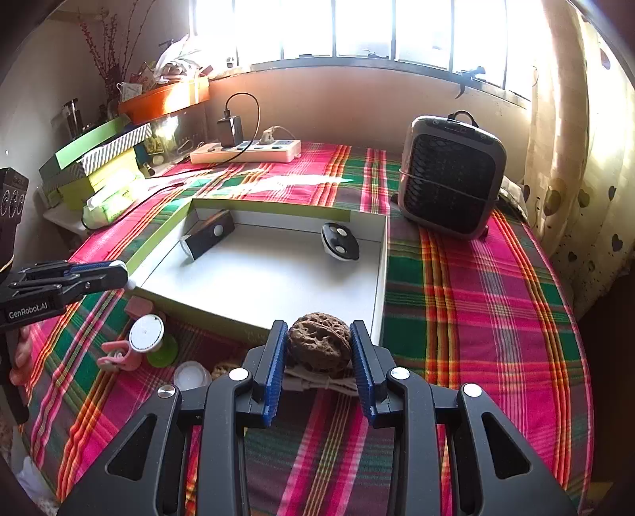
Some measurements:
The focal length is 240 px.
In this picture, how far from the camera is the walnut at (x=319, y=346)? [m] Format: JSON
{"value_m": 0.101}

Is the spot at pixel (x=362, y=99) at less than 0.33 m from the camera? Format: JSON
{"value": false}

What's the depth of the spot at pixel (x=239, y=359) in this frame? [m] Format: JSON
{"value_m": 0.169}

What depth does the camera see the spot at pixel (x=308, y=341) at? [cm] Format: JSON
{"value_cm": 10.3}

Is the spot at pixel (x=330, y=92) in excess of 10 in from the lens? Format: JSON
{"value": true}

